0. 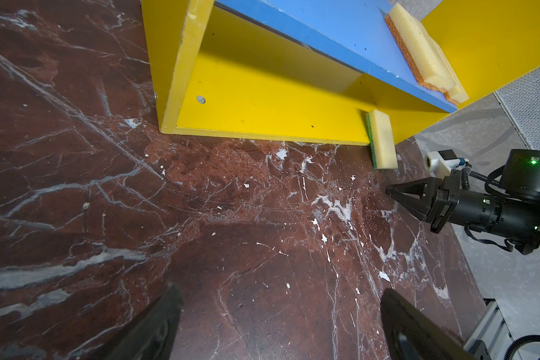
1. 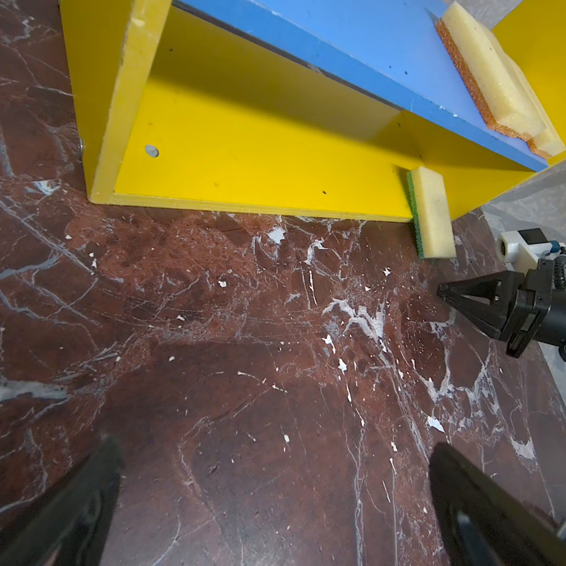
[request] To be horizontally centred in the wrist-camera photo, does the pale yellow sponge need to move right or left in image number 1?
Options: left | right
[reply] left
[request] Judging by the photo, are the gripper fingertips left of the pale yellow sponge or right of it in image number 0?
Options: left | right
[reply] left
